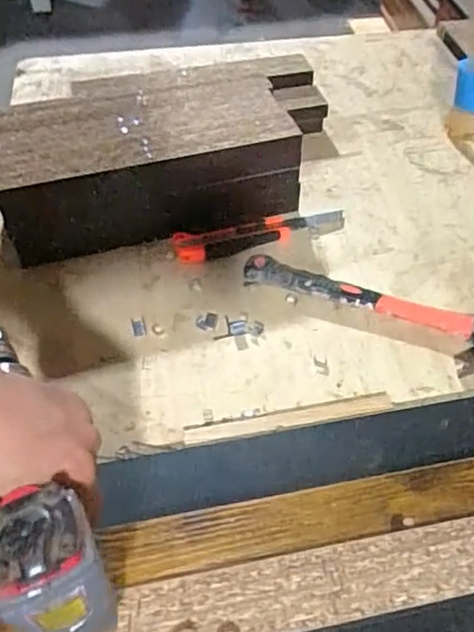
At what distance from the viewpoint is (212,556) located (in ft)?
1.39

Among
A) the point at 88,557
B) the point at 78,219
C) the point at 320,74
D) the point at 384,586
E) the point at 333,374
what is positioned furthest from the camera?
the point at 320,74

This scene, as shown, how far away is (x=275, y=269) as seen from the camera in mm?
632

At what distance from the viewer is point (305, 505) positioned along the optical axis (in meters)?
0.44

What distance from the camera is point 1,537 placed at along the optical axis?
0.929 ft

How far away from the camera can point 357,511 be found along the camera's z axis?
1.447 feet

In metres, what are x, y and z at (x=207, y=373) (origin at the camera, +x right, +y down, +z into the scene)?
(-0.027, 0.054, 0.570)

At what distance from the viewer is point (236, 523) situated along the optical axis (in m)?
0.44

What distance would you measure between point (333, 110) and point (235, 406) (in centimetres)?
52.5

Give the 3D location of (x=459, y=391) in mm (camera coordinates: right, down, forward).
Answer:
(204, 69, 551)

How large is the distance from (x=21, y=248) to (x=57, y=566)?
43.6cm

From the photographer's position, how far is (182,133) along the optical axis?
0.66m

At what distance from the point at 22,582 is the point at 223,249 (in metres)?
0.45

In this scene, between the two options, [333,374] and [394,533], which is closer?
[394,533]

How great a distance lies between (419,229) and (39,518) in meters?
0.55

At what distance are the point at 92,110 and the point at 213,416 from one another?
1.221 feet

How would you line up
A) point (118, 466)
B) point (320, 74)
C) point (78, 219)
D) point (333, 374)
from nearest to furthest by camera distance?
point (118, 466) < point (333, 374) < point (78, 219) < point (320, 74)

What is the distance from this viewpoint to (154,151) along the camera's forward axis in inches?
24.93

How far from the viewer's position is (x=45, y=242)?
25.55 inches

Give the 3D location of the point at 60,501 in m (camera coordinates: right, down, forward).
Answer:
(-0.086, 0.090, 0.298)

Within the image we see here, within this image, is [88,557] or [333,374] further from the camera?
[333,374]

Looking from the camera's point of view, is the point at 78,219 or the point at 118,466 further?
the point at 78,219

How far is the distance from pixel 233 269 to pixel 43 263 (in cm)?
20.0
